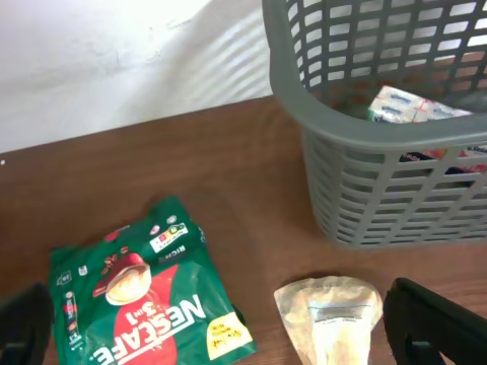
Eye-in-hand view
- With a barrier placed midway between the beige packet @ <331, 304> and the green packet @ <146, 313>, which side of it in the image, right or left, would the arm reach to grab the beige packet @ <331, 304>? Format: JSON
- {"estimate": "right"}
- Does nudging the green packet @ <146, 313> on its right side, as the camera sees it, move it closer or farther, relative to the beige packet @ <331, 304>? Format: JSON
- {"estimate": "farther"}
